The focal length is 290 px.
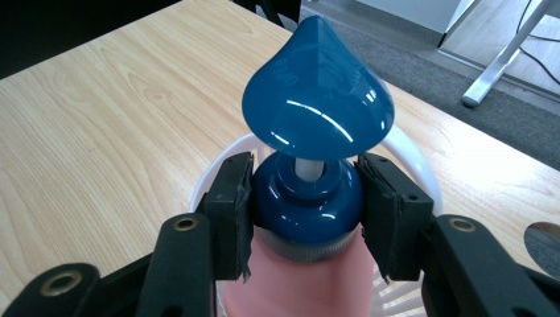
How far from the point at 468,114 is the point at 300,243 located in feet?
4.393

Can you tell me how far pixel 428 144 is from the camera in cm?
29.0

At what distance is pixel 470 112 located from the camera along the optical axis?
116.7cm

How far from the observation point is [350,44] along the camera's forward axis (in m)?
1.440

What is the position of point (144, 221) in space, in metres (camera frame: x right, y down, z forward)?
(-0.114, 0.053, 0.242)

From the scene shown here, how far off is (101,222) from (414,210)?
255mm

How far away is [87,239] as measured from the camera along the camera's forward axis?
0.765 ft

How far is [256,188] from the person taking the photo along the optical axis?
8.7cm

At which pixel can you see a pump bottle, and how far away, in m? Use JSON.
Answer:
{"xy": [307, 198], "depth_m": 0.075}

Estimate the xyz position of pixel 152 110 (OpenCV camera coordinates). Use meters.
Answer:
(-0.141, -0.053, 0.317)

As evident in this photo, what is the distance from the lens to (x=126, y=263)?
22.2cm

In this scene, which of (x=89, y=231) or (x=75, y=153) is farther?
(x=75, y=153)

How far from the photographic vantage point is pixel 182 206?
0.820 ft

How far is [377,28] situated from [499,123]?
754 mm

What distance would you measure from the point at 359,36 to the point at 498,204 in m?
1.410

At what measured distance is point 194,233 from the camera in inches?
2.55

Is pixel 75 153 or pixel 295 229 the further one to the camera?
pixel 75 153

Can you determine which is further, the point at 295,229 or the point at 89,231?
the point at 89,231
